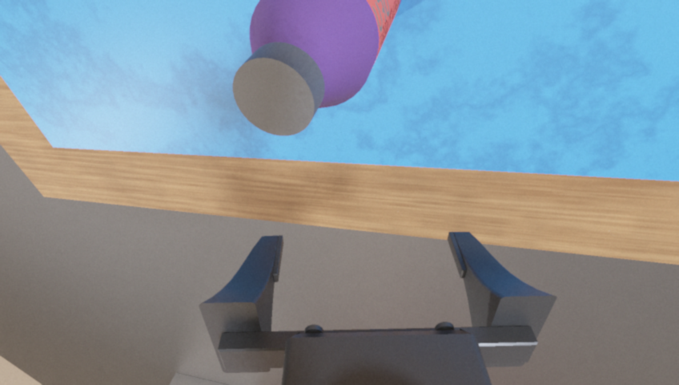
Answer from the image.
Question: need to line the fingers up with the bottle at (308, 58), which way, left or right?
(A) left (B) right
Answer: A

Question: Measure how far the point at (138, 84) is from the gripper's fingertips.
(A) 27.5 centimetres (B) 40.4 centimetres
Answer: A

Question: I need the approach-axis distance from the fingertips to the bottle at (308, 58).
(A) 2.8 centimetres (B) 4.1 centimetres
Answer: A

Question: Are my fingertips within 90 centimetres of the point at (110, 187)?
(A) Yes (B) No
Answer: A

